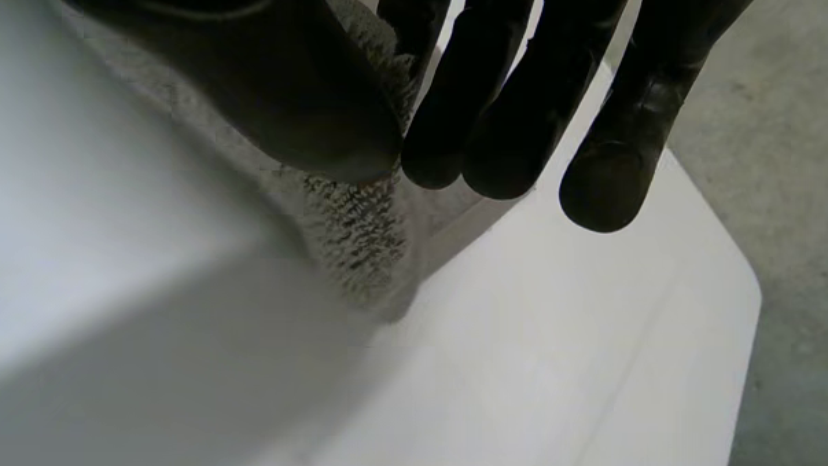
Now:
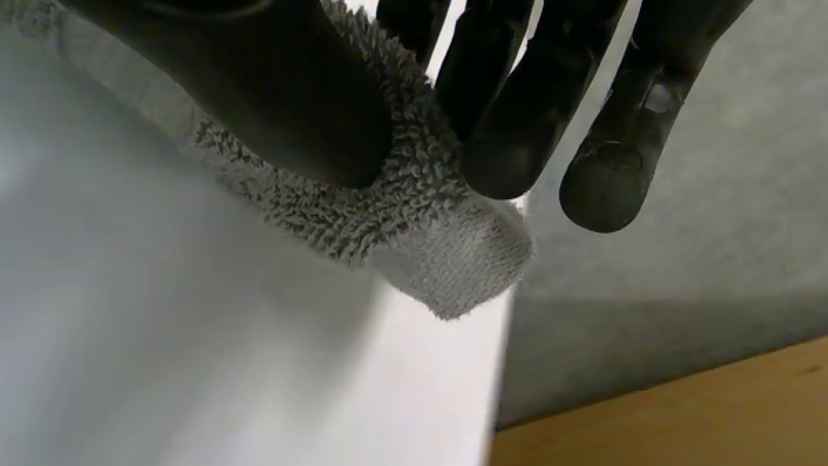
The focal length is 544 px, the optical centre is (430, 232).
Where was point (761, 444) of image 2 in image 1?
out of view
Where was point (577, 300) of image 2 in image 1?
out of view
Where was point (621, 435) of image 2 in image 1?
out of view
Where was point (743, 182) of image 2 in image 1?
out of view
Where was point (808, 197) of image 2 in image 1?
out of view
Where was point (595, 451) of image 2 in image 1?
out of view
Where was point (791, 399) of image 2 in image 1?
out of view
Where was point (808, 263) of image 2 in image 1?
out of view
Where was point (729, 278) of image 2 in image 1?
out of view
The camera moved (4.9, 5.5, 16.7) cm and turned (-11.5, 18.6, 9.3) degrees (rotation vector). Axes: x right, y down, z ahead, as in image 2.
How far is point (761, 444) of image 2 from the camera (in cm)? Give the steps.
In image 1: out of view, so can't triangulate
Depth by eye ≈ 72.1 cm
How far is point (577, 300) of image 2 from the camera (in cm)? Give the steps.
In image 1: out of view, so can't triangulate
Depth by eye ≈ 84.2 cm
